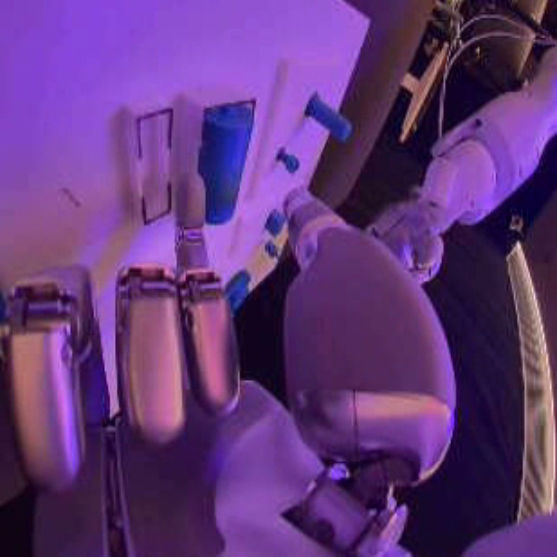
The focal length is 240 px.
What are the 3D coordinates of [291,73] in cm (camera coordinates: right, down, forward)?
(1.4, -13.0, 16.6)

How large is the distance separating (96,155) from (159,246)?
0.276 feet

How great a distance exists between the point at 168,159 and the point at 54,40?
73 mm

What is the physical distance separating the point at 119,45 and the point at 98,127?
0.031 metres

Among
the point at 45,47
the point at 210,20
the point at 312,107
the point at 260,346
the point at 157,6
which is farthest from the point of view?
the point at 260,346

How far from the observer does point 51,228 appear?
3.29 inches

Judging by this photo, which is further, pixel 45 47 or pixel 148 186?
pixel 148 186

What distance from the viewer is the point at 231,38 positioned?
10.7cm

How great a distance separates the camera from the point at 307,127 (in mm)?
239

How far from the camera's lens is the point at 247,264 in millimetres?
351

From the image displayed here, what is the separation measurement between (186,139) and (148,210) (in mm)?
40

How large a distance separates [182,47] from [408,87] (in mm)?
1608

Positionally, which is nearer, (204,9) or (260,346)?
(204,9)

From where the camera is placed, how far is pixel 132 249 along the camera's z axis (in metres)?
0.144

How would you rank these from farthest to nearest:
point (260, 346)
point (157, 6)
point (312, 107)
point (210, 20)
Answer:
point (260, 346) > point (312, 107) > point (210, 20) > point (157, 6)

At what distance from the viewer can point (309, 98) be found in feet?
0.678

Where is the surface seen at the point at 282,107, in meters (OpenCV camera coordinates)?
(0.006, -0.114, 0.183)

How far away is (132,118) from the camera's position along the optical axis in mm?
90

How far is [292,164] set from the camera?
0.214m

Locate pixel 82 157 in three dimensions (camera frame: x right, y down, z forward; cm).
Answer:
(-8.9, -4.3, 8.0)

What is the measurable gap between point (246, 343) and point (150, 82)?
15.72 inches

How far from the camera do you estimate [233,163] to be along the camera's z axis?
127 mm

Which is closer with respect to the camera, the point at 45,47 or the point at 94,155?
the point at 45,47
